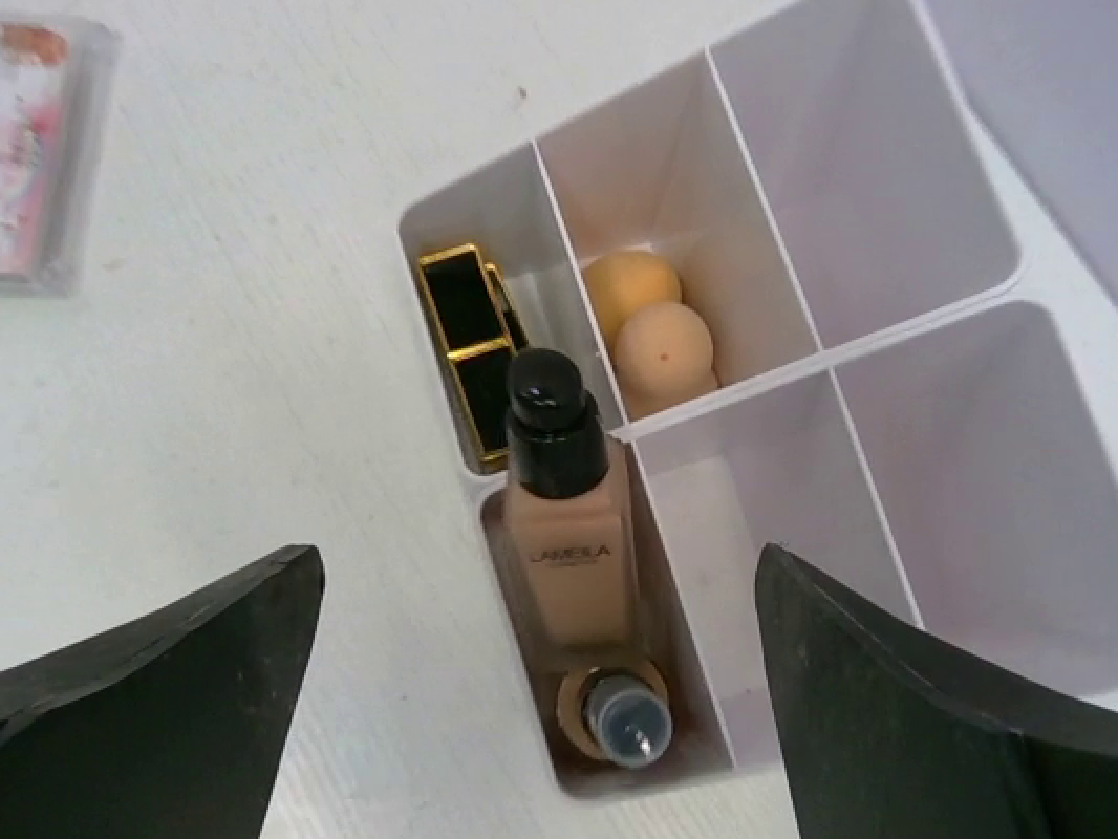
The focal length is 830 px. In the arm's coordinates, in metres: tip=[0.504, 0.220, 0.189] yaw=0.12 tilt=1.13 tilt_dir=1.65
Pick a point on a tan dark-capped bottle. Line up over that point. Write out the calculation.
Tan dark-capped bottle: pixel (575, 546)
Spot straight below the gripper: (525, 607)
Gap right in the image ≈ 0.012 m
Gap up in the image ≈ 0.014 m
Image right, in the arm's axes = (cos(yaw), sin(yaw)) = (cos(0.12), sin(0.12)) = (0.993, 0.120)
Image up, in the arm's axes = (-sin(yaw), cos(yaw)) = (-0.120, 0.993)
Move = gap right × image right + gap up × image up = 0.012 × (0.993, 0.120) + 0.014 × (-0.120, 0.993) = (0.010, 0.015) m
Goal = tip + move = (0.504, 0.220) + (0.010, 0.015) = (0.514, 0.235) m
Distance to move = √(0.010² + 0.015²) = 0.018 m
Lined up already (within 0.02 m)? 0.018 < 0.02, so yes
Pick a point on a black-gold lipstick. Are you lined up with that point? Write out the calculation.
Black-gold lipstick: pixel (462, 336)
Spot straight below the gripper: (525, 607)
Gap right in the image ≈ -0.022 m
Gap up in the image ≈ 0.090 m
Image right, in the arm's axes = (cos(yaw), sin(yaw)) = (cos(0.12), sin(0.12)) = (0.993, 0.120)
Image up, in the arm's axes = (-sin(yaw), cos(yaw)) = (-0.120, 0.993)
Move = gap right × image right + gap up × image up = -0.022 × (0.993, 0.120) + 0.090 × (-0.120, 0.993) = (-0.033, 0.087) m
Goal = tip + move = (0.504, 0.220) + (-0.033, 0.087) = (0.471, 0.307) m
Distance to move = √((-0.033)² + 0.087²) = 0.093 m
Lined up (within 0.02 m)? 0.093 ≥ 0.02, so no
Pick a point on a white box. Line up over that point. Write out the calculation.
White box: pixel (991, 319)
Spot straight below the gripper: (525, 607)
Gap right in the image ≈ 0.112 m
Gap up in the image ≈ 0.067 m
Image right, in the arm's axes = (cos(yaw), sin(yaw)) = (cos(0.12), sin(0.12)) = (0.993, 0.120)
Image up, in the arm's axes = (-sin(yaw), cos(yaw)) = (-0.120, 0.993)
Move = gap right × image right + gap up × image up = 0.112 × (0.993, 0.120) + 0.067 × (-0.120, 0.993) = (0.103, 0.080) m
Goal = tip + move = (0.504, 0.220) + (0.103, 0.080) = (0.607, 0.300) m
Distance to move = √(0.103² + 0.080²) = 0.130 m
Lined up already (within 0.02 m)? 0.130 ≥ 0.02, so no
